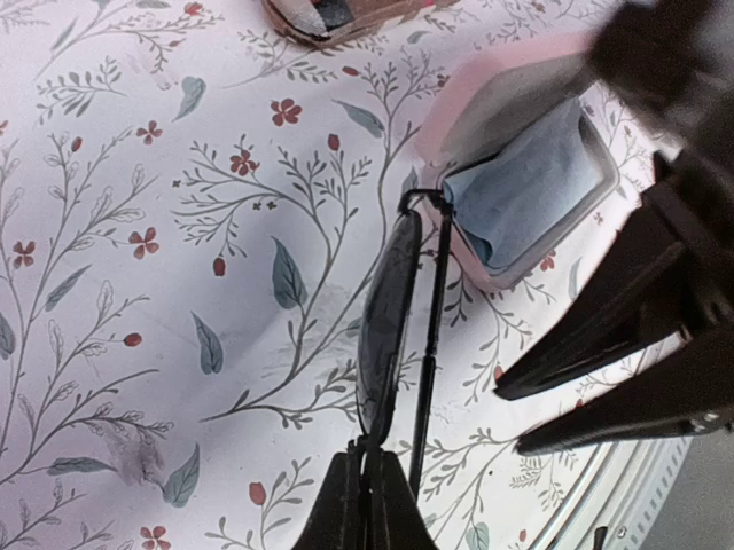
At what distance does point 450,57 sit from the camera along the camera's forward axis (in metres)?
0.227

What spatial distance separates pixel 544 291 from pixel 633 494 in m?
0.185

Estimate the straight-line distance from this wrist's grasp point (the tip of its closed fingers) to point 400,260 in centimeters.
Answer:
5.6

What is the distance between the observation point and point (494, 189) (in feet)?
0.657

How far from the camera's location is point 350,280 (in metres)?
0.178

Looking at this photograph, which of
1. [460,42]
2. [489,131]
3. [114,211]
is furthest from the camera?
[460,42]

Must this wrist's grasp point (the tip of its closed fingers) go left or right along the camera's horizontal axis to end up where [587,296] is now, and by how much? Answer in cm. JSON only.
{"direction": "right", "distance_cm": 7.0}

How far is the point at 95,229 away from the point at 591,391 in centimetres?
29.0

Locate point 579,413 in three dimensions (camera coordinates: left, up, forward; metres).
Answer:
(-0.064, -0.043, 0.099)

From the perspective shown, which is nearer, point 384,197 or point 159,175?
point 159,175

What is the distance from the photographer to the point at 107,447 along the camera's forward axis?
130mm

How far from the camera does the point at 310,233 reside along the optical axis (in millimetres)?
176

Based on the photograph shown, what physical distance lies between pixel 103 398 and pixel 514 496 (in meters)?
0.214

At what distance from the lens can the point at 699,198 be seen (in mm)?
89

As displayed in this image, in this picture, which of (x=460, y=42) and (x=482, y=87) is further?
(x=460, y=42)

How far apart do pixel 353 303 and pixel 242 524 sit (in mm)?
114

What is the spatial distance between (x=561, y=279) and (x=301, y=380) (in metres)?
0.165

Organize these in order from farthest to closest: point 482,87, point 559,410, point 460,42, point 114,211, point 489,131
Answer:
point 460,42 > point 559,410 > point 489,131 > point 114,211 > point 482,87

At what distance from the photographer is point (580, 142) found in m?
0.241

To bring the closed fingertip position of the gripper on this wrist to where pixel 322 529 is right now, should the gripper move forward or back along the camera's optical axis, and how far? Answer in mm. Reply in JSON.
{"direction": "back", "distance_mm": 35}

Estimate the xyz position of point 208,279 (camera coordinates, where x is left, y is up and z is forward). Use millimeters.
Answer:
(66, -4, 158)

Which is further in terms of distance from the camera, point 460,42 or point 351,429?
point 460,42

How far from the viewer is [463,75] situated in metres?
0.129

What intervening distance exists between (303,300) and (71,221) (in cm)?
11.4

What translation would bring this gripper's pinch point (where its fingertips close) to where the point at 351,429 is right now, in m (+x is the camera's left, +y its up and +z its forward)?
(0.006, -0.020, 0.072)

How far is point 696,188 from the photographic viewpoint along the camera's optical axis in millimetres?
90

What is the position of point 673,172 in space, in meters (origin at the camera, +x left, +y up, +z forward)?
(-0.104, 0.033, 0.100)
